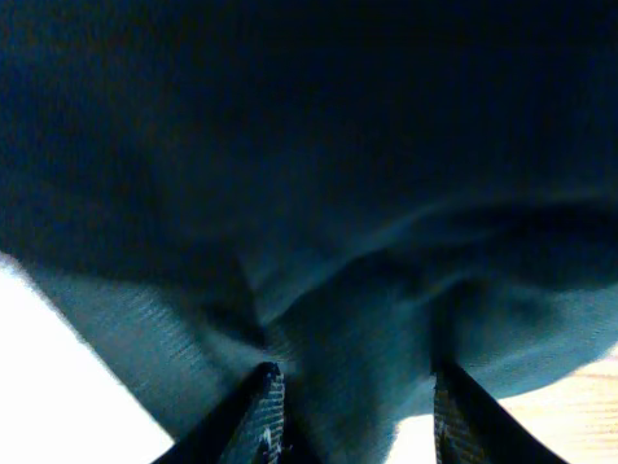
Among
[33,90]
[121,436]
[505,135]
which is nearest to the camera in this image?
[33,90]

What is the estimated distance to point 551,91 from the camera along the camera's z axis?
0.100m

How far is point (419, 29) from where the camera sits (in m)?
0.088

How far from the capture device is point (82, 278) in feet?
0.343

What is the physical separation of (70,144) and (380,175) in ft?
0.218

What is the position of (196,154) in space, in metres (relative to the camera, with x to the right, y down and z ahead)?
(-0.024, -0.017, 0.093)

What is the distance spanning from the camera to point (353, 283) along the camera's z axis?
0.383 ft

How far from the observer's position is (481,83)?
0.096 m

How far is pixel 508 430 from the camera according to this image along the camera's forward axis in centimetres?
6.4

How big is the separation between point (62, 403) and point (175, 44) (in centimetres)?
10.6

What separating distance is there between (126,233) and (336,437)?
0.087 metres

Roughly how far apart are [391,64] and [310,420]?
102 mm

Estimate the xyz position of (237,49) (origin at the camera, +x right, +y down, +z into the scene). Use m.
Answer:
(-0.014, -0.036, 0.085)

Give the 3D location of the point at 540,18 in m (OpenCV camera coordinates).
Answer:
(0.053, -0.049, 0.091)

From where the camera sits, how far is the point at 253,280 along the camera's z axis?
110mm

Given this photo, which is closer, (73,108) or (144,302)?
(73,108)

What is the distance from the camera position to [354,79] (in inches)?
3.59

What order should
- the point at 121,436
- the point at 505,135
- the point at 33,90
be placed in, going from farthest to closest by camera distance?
the point at 121,436 > the point at 505,135 > the point at 33,90

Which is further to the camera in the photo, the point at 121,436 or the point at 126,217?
the point at 121,436

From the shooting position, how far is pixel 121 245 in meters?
0.102

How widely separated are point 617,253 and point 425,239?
73 millimetres

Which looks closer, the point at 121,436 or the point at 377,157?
the point at 377,157

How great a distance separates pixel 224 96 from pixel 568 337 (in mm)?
147
